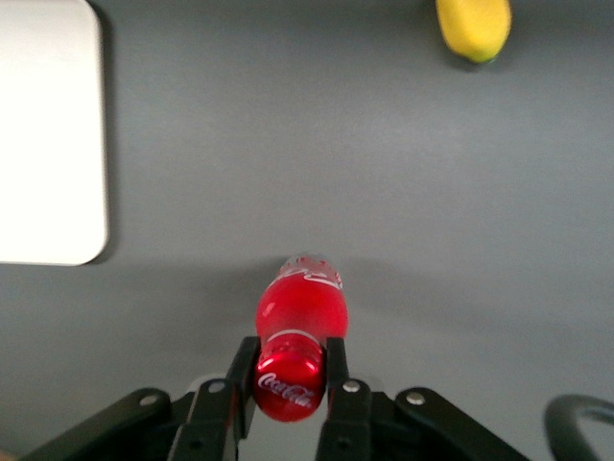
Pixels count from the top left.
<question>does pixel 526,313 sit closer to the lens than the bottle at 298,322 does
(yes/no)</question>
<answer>No.</answer>
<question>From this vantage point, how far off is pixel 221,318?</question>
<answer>The distance from the camera to pixel 221,318 is 39.2 centimeters.</answer>
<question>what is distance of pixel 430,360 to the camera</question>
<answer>From where the picture was taken, pixel 430,360 is about 39.5 centimeters away.</answer>
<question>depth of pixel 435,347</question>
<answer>The camera is separated from pixel 435,347 by 39.3 centimeters.</answer>
